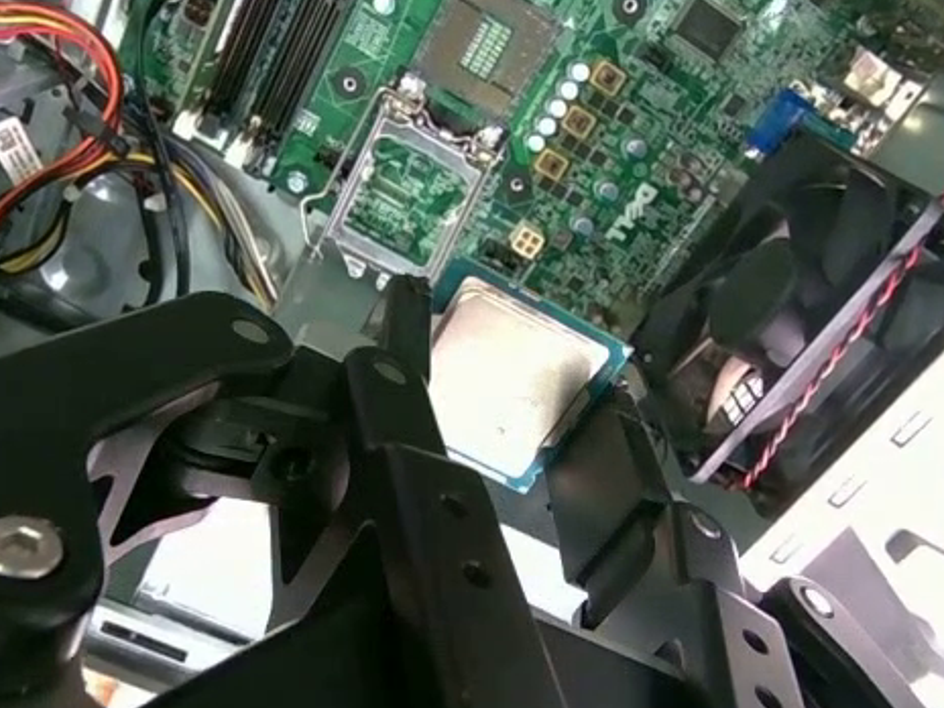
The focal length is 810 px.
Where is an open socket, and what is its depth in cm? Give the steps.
Location: (495, 35)
Edges: (438, 17), (540, 68)
Size in the image = √((540 - 438)² + (68 - 17)²) = 114 px
Actual size ≈ 4.1 cm
Depth = focal length · actual size / size in the image = 810 · 4.1 / 114 = 29.1 cm
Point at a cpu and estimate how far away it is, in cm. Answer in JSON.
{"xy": [507, 375], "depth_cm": 14.8}
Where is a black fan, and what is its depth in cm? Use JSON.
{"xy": [792, 285], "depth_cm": 22.4}
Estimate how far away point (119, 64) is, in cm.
27.6
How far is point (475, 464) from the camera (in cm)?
15.7
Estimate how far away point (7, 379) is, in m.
0.080
